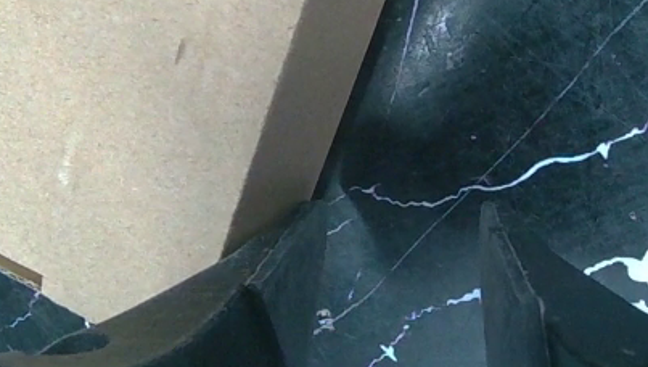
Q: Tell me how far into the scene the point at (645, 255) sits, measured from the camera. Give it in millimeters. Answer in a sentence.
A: The depth of the point at (645, 255) is 145 mm.
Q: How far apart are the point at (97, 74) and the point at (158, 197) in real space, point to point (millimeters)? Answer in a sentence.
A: The distance of the point at (97, 74) from the point at (158, 197) is about 22 mm.
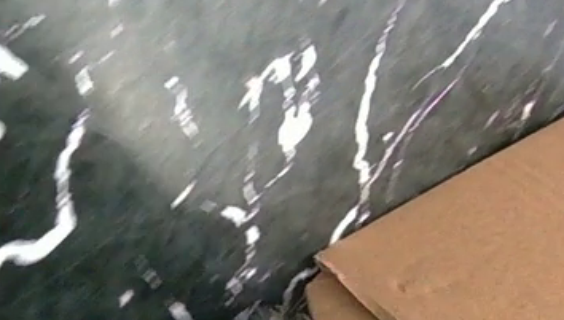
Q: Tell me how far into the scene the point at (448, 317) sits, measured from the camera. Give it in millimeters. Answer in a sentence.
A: The depth of the point at (448, 317) is 129 mm.
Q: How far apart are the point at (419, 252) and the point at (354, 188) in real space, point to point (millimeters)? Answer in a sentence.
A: The distance of the point at (419, 252) from the point at (354, 188) is about 19 mm.
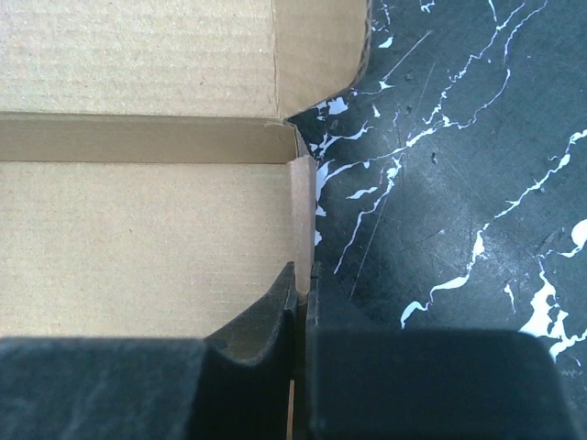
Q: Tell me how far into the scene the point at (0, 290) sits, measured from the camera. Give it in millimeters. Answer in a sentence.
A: The depth of the point at (0, 290) is 178 mm.
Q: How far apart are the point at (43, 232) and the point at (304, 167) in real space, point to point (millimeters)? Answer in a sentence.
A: The distance of the point at (43, 232) from the point at (304, 167) is about 123 mm.
